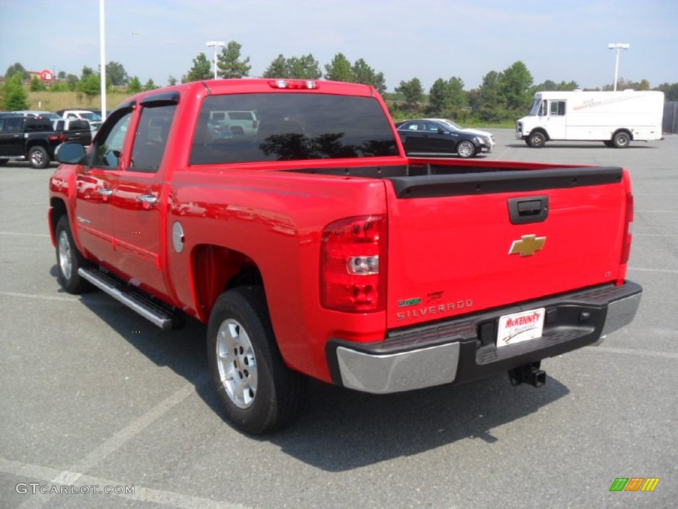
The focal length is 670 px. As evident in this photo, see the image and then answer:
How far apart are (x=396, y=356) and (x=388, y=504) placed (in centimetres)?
72

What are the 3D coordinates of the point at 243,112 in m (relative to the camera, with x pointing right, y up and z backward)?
(-0.64, 0.95, -4.47)

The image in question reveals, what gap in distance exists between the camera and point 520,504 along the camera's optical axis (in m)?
3.03

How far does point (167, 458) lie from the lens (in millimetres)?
3467

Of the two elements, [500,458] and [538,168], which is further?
[538,168]

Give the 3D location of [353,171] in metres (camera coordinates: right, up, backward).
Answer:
(0.11, 0.60, -4.86)

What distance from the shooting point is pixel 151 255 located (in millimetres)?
4430

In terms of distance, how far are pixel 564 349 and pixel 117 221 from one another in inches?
129

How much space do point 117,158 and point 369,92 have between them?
2027 millimetres

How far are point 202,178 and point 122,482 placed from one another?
1.68 meters

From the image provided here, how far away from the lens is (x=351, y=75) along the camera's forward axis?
68938mm

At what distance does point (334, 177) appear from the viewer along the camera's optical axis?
316cm

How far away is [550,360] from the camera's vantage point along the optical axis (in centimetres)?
484

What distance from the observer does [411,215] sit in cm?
292

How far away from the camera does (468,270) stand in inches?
124

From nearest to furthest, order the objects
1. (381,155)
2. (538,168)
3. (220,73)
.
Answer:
(538,168) → (381,155) → (220,73)

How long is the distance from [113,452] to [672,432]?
3057 millimetres

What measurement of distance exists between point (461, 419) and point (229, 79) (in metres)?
2.80

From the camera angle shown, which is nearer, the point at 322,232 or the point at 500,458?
the point at 322,232

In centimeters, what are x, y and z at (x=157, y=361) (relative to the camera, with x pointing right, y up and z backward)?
(-133, -79, -490)

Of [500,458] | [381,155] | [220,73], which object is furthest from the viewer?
[220,73]

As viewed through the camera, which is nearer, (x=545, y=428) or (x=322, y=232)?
(x=322, y=232)

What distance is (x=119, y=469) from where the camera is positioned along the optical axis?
336cm
